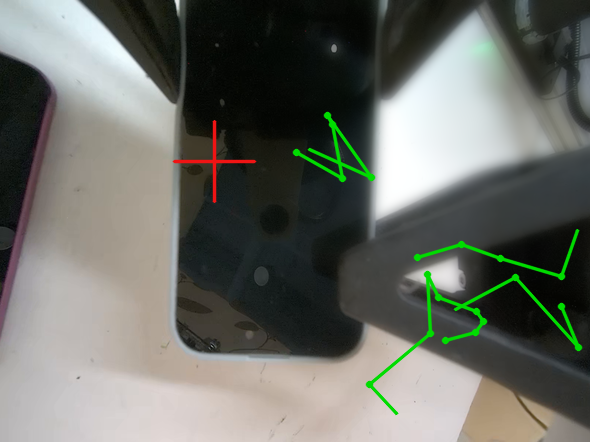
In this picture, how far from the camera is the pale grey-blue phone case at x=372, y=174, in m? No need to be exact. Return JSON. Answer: {"value_m": 0.09}
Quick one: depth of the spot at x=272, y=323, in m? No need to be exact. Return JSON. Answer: {"value_m": 0.09}
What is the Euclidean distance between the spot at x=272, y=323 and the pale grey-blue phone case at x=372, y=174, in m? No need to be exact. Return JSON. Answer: {"value_m": 0.07}
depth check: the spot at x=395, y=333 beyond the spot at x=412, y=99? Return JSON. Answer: {"value": false}
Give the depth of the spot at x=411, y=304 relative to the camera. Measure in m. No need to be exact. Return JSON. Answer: {"value_m": 0.07}
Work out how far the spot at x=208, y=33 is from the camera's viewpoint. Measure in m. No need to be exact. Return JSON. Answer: {"value_m": 0.09}
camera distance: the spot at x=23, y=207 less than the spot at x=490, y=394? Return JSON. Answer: {"value": true}
